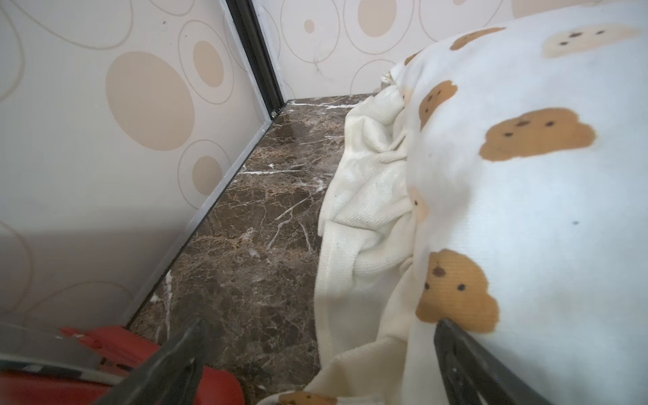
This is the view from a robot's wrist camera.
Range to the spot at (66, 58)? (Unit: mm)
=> 210 millimeters
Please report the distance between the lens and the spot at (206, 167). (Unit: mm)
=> 359 millimeters
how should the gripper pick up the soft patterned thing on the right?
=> pinch a loose fold near its edge and lift slowly so it doesn't snag.
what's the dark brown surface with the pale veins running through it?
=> a marble-look surface
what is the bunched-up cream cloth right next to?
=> the white fabric with brown faces
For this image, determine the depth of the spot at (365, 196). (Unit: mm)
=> 200 millimeters
